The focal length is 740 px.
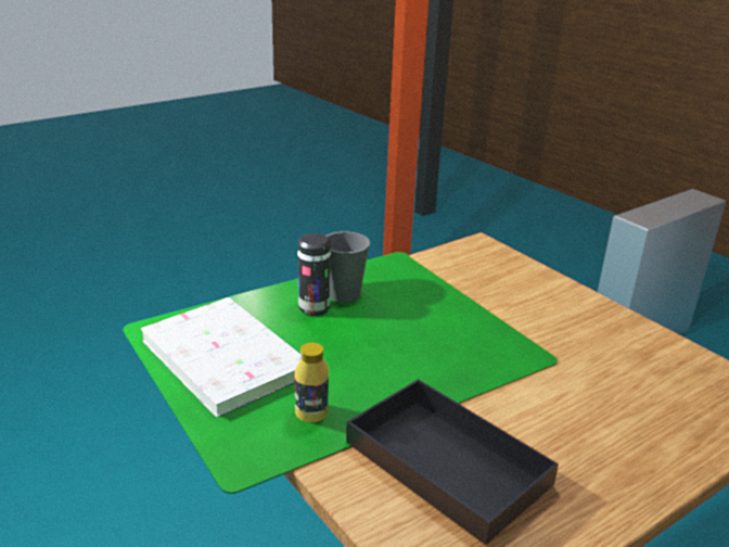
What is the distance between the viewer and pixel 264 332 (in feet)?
3.817

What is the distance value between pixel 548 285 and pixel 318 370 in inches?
22.72

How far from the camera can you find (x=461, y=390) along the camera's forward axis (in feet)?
3.576

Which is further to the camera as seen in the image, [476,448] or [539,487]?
[476,448]

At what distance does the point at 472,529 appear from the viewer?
2.782 feet

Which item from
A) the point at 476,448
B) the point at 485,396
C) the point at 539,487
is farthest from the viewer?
the point at 485,396

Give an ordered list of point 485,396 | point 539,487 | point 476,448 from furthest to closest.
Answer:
point 485,396 → point 476,448 → point 539,487

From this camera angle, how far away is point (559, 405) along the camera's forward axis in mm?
1072

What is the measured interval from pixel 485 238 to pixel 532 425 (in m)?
0.596

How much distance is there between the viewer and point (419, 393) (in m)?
1.055

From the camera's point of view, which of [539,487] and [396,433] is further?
[396,433]

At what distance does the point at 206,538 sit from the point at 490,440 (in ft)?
4.042

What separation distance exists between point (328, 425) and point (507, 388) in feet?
0.920

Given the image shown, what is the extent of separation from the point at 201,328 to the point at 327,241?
245mm

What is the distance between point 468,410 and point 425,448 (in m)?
0.077

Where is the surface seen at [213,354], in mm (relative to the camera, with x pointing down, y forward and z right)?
(122, 1107, -228)

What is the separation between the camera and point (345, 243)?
1.317 m

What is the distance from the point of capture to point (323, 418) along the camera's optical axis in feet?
3.350

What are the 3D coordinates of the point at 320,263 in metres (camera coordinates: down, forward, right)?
(-0.017, 1.206, -0.072)

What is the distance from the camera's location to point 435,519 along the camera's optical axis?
0.874m

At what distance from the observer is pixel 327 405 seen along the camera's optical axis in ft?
3.342

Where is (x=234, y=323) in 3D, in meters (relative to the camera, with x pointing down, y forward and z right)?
(0.081, 1.182, -0.209)

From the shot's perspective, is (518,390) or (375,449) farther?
(518,390)
